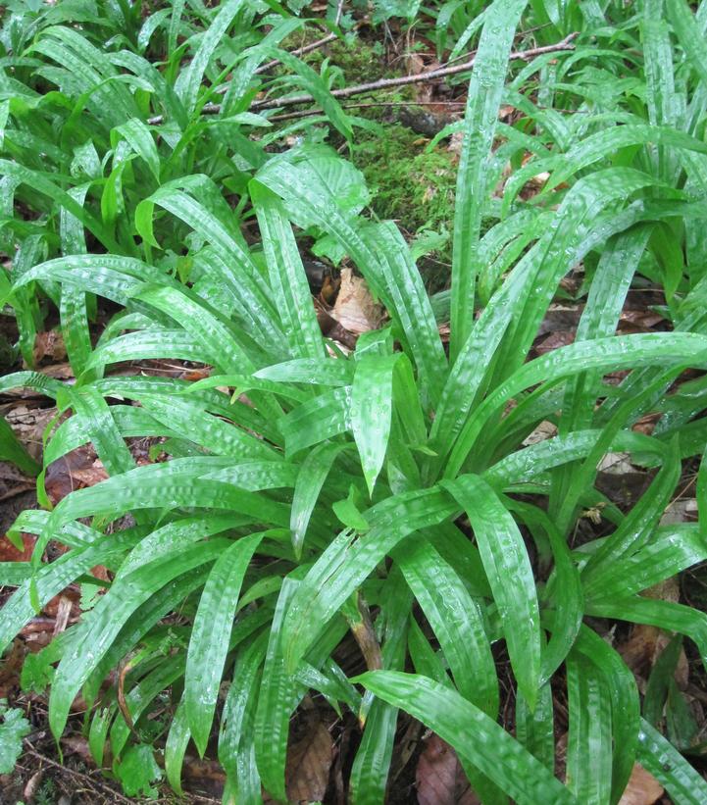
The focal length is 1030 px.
Which object has the greater depth, the strap-shaped leaf seen at column 499, row 572 or the brown leaf on ground seen at column 653, row 639?
the brown leaf on ground
What's the span of the small stick seen at column 388, row 81 along its longest direction? Round it.
41 cm
